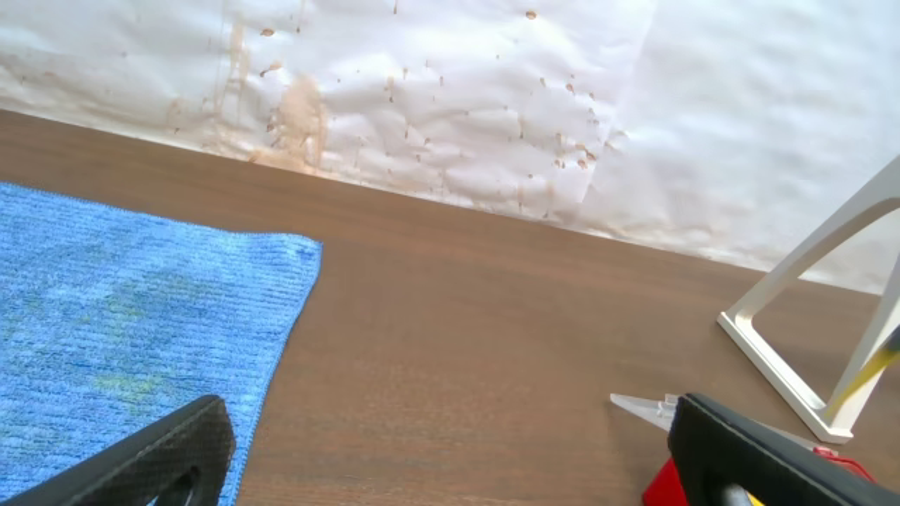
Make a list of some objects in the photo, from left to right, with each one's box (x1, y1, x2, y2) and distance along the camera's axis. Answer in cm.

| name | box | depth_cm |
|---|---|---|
| blue cloth | [0, 183, 321, 505] | 30.2 |
| white paper sheet | [0, 0, 654, 222] | 56.7 |
| white paper sheet | [577, 0, 900, 292] | 59.8 |
| white plastic stand | [717, 157, 900, 444] | 38.9 |

